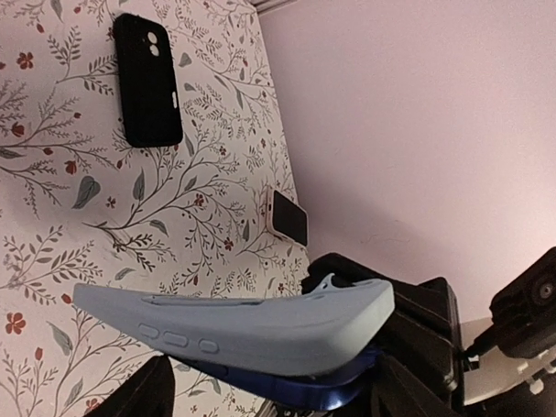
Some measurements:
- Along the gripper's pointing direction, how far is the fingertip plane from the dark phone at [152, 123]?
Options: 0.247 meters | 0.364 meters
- 0.247 meters
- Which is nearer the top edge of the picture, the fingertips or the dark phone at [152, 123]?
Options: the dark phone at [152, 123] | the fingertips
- the dark phone at [152, 123]
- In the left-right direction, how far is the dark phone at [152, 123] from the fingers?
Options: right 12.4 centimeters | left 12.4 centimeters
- left 12.4 centimeters
